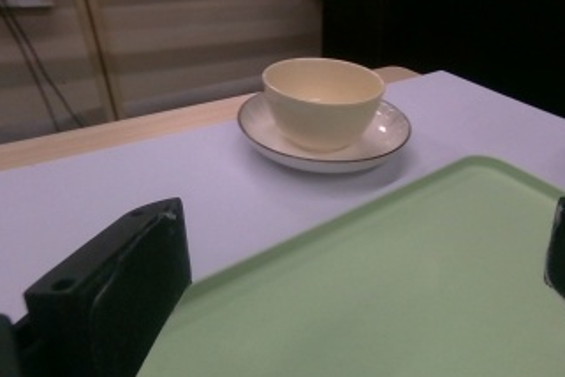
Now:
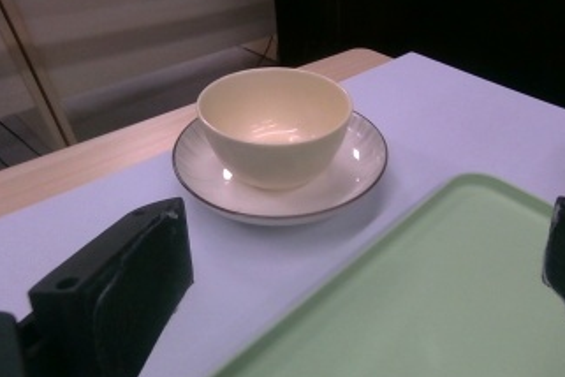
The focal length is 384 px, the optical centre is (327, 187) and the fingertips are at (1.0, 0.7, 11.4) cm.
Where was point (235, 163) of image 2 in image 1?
[288, 120]
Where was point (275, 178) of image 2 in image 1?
[317, 138]
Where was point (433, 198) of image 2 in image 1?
[445, 167]
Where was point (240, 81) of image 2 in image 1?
[298, 65]
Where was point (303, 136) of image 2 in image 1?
[343, 103]
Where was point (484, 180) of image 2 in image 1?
[492, 162]
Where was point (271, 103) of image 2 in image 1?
[321, 82]
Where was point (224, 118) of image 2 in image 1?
[285, 87]
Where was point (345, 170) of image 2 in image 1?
[374, 142]
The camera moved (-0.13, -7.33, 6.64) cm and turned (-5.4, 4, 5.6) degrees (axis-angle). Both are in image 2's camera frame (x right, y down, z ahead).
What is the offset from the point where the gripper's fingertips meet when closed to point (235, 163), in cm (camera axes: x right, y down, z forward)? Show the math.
Same point in image 1: (288, 120)
Lens distortion: small
With the camera's turn undone = (288, 120) rotated by (5.4, -4, -5.6) degrees = (251, 87)
Parallax in y = 87 - 163 = -76 px
Pixels from centre = 87 - 187 = -100 px
Depth = (focal length * move down - pixels from centre * move ahead) / parallax = (384 * (-7.33) - (-100) * 6.64) / (-76) = (-2814.72 - (-664)) / (-76) = -2150.72 / (-76) = 28.3 cm
Right of the camera = (x - centre x) * depth / focal length = (235 - 327) * 28.3 / 384 = -6.8 cm
Down from the camera = (y - centre y) * depth / focal length = (163 - 187) * 28.3 / 384 = -1.8 cm
Offset = (right, down, depth) - fingertips = (-6.8, -1.8, 28.3) - (1.0, 0.7, 11.4) = (-7.8, -2.5, 16.9) cm
Is that point where the fingertips would close? no
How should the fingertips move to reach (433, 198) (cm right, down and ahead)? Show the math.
Same point in image 1: (445, 167)
Lens distortion: small
With the camera's turn undone = (445, 167) rotated by (5.4, -4, -5.6) degrees = (413, 121)
Parallax in y = 121 - 198 = -77 px
Pixels from centre = 121 - 187 = -66 px
Depth = (focal length * move down - pixels from centre * move ahead) / parallax = (384 * (-7.33) - (-66) * 6.64) / (-77) = (-2814.72 - (-438.24)) / (-77) = -2376.48 / (-77) = 30.9 cm
Right of the camera = (x - centre x) * depth / focal length = (433 - 327) * 30.9 / 384 = 8.5 cm
Down from the camera = (y - centre y) * depth / focal length = (198 - 187) * 30.9 / 384 = 0.9 cm
Offset = (right, down, depth) - fingertips = (8.5, 0.9, 30.9) - (1.0, 0.7, 11.4) = (7.5, 0.2, 19.5) cm
Is that point where the fingertips would close? no
